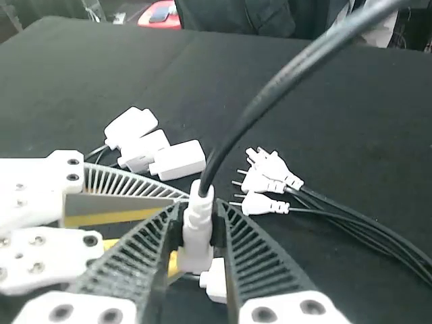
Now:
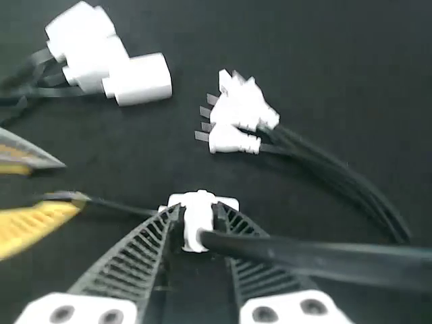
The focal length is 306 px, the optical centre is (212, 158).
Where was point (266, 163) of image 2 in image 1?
[297, 224]
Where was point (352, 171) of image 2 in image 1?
[382, 226]
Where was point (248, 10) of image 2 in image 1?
[266, 99]
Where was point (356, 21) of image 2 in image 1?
[362, 97]
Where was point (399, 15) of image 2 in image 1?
[401, 88]
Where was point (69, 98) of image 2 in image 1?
hidden
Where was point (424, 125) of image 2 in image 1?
out of view
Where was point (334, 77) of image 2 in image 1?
[350, 144]
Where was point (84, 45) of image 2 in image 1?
[134, 138]
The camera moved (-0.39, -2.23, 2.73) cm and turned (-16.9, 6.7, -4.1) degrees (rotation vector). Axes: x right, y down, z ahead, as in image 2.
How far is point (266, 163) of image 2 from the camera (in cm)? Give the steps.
Match in image 1: (297, 224)
Lens distortion: small
With the camera's turn undone = (297, 224) rotated by (16.9, -6.7, 4.1) degrees = (256, 137)
Shift in y = 137 - 163 = -26 px
Pixels from centre = 137 - 158 = -21 px
Depth = (focal length * move down - pixels from centre * move ahead) / shift = (306 * (-2.23) - (-21) * 2.73) / (-26) = (-682.38 - (-57.33)) / (-26) = -625.05 / (-26) = 24.0 cm
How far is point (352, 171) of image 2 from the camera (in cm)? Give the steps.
Match in image 1: (382, 226)
Lens distortion: small
With the camera's turn undone = (382, 226) rotated by (16.9, -6.7, 4.1) degrees = (332, 143)
Shift in y = 143 - 171 = -28 px
Pixels from centre = 143 - 158 = -15 px
Depth = (focal length * move down - pixels from centre * move ahead) / shift = (306 * (-2.23) - (-15) * 2.73) / (-28) = (-682.38 - (-40.95)) / (-28) = -641.43 / (-28) = 22.9 cm
